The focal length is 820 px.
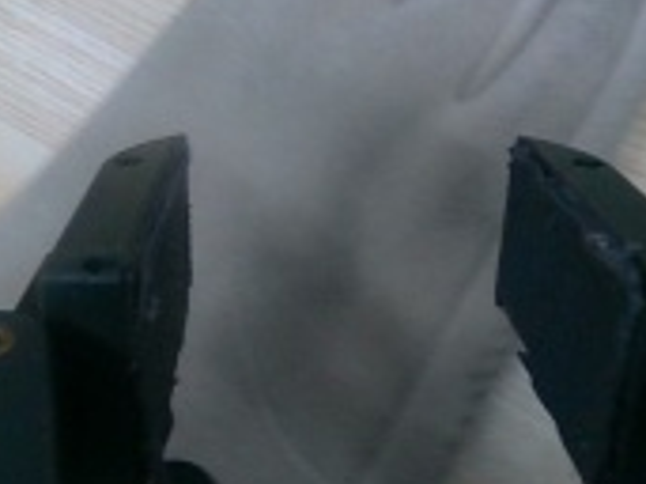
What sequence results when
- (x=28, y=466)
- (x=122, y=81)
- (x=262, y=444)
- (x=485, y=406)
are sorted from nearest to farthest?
1. (x=28, y=466)
2. (x=262, y=444)
3. (x=485, y=406)
4. (x=122, y=81)

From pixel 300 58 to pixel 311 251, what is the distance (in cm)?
3.8

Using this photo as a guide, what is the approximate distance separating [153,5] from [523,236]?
0.101 meters

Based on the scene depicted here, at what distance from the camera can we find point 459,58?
15.3 centimetres

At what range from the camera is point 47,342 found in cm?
6.8

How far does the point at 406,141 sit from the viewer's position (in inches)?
5.62

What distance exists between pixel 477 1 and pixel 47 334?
0.117 meters

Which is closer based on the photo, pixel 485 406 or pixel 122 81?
pixel 485 406

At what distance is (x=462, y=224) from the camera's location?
13.2 centimetres

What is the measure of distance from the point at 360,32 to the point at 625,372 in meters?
0.096

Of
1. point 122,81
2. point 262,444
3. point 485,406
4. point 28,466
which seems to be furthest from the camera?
point 122,81

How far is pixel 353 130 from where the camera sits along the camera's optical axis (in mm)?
147

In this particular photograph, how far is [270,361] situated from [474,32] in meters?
0.074

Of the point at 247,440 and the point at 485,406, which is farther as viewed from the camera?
the point at 485,406

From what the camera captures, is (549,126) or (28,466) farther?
(549,126)

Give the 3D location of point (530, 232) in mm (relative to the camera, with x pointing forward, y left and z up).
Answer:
(95, -23, 1)

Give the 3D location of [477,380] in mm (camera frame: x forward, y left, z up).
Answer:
(135, -24, -22)

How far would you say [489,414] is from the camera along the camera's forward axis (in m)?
0.135

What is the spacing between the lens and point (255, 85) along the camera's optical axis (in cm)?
15.1

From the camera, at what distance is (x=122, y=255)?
7.3 cm

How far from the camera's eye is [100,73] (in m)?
0.157

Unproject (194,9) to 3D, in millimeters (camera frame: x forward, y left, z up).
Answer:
(160, 26, 46)
